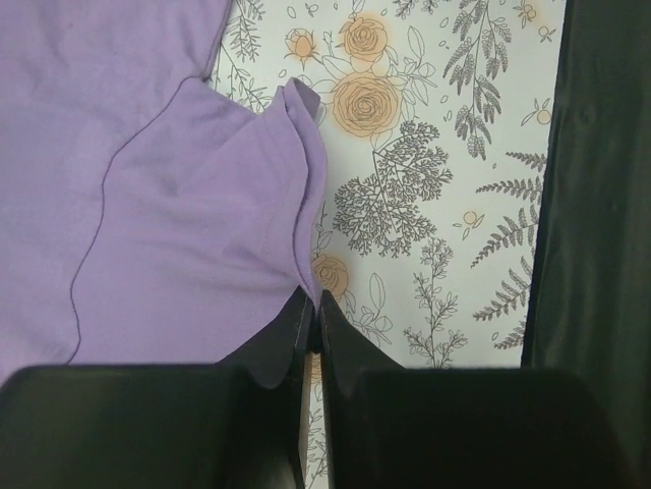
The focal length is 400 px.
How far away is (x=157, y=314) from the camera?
236 millimetres

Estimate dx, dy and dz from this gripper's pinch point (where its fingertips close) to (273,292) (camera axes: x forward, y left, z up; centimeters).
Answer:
(8.5, 2.5, -0.8)

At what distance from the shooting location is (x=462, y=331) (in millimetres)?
224

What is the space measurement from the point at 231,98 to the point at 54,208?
129 mm

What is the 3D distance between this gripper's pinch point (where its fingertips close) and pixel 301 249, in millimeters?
21

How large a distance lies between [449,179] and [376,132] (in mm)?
50

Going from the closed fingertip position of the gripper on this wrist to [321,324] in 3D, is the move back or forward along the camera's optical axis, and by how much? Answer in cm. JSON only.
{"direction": "back", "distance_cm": 4.4}

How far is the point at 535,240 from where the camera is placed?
0.225 metres

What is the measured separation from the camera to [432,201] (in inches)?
9.07

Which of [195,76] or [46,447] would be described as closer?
[46,447]

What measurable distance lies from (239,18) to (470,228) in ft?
0.625

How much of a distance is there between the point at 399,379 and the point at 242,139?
0.688 ft

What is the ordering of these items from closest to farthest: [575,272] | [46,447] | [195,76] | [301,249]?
[46,447]
[301,249]
[575,272]
[195,76]

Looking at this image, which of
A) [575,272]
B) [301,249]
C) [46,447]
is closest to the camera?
[46,447]

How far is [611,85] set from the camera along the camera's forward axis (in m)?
0.228

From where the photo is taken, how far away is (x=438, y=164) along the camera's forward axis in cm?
23.2

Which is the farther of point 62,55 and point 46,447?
point 62,55

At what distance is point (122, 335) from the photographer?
0.235 metres

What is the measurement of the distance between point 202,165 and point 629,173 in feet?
0.806

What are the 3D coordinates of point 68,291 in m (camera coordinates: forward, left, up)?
(0.240, 0.151, -0.026)

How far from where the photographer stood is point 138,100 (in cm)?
24.7

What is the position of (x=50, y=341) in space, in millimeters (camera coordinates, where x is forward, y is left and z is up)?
(236, 160, -56)

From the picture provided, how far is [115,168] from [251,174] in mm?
91

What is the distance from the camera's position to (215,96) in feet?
0.798

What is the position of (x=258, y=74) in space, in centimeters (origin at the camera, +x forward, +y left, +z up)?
(24.3, 3.6, 10.6)

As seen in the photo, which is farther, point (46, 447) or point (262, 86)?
point (262, 86)

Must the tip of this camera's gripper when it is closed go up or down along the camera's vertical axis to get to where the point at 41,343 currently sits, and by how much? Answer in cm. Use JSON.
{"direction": "down", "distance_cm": 3.9}
